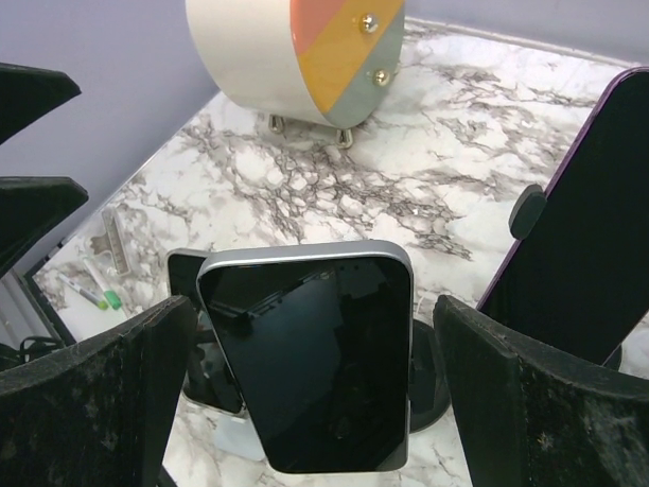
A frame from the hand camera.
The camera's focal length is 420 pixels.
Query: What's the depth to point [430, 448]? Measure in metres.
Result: Approximately 0.369 metres.
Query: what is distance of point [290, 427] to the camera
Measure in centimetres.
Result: That's 18.5 centimetres.
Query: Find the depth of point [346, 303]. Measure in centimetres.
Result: 13.6 centimetres, roughly.
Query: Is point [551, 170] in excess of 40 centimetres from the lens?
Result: yes
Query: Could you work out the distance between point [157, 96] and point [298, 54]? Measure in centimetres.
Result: They're about 41.3 centimetres apart.
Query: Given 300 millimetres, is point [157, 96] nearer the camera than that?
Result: no
